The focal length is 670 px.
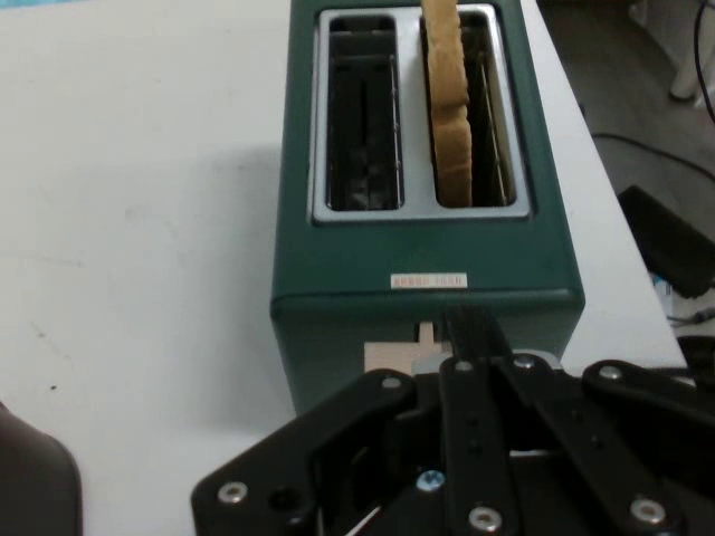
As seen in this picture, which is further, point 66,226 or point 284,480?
point 66,226

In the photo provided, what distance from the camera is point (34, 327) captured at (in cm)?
45.3

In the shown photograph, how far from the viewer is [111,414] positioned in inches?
16.43

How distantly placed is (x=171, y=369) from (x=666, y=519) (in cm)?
37.8

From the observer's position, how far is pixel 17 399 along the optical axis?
0.42 metres

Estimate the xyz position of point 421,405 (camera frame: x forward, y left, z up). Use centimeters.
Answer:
(14.3, -1.3, -2.9)

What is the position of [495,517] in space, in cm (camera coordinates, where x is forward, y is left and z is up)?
(9.4, -1.9, -3.5)

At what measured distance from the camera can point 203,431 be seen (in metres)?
0.41

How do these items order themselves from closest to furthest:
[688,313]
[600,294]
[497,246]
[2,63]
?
1. [497,246]
2. [600,294]
3. [2,63]
4. [688,313]

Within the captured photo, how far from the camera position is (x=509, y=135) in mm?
308

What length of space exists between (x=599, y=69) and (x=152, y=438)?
1261 millimetres

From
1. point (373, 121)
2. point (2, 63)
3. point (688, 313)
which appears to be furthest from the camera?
point (688, 313)

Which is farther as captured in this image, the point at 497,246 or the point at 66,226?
the point at 66,226

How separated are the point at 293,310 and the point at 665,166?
3.778ft

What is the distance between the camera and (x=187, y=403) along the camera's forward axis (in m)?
0.42

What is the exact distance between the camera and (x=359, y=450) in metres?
0.14

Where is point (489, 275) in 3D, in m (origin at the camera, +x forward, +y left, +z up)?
(0.272, -0.053, -0.003)

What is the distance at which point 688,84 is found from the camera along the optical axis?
1276 mm

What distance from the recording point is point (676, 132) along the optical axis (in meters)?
1.28

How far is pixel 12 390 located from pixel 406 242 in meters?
0.29

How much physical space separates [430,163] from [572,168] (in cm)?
24.3

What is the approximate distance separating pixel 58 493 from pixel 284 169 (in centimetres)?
21.2

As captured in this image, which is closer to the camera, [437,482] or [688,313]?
[437,482]
